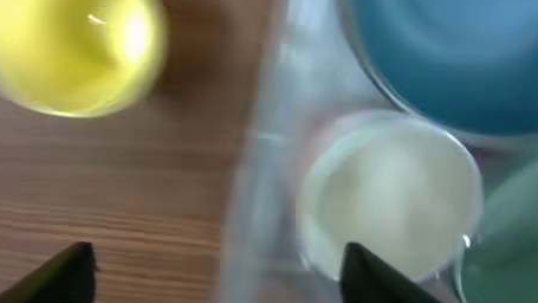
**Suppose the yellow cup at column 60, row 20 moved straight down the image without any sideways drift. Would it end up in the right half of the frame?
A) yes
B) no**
B

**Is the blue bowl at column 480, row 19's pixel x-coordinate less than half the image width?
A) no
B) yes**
A

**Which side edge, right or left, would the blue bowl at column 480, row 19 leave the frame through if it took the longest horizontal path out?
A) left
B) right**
A

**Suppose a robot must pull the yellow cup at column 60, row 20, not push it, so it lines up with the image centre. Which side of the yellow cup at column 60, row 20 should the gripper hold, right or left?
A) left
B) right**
B

